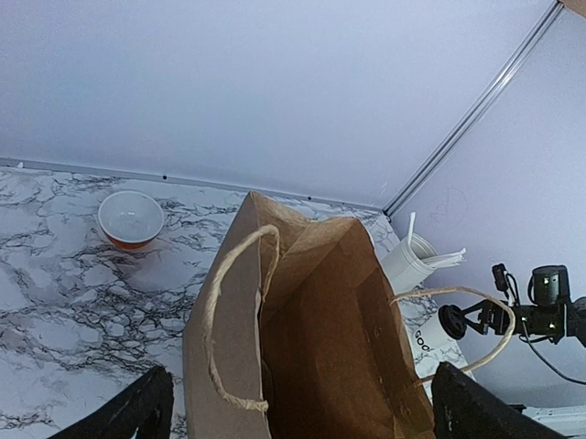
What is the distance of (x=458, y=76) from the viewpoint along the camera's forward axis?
703 millimetres

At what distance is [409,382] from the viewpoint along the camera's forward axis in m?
0.207

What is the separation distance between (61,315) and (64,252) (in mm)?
115

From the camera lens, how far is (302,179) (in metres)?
0.836

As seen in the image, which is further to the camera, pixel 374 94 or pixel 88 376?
pixel 374 94

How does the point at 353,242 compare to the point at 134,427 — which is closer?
the point at 134,427

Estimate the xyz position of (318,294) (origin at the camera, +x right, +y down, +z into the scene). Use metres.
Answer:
(0.022, 0.077, 0.340)

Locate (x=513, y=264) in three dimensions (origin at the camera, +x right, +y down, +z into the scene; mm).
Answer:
(591, 108, 707)

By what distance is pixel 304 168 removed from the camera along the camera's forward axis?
0.809 meters

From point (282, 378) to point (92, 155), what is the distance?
578 mm

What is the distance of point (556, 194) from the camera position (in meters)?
0.613

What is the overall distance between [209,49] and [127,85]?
0.168m

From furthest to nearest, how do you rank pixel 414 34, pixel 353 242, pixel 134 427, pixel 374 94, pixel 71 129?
1. pixel 374 94
2. pixel 414 34
3. pixel 71 129
4. pixel 353 242
5. pixel 134 427

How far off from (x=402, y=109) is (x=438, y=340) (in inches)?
22.98

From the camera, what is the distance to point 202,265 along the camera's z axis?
0.549 m

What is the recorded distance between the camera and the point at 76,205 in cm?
47.9

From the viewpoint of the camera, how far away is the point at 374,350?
25.8 cm
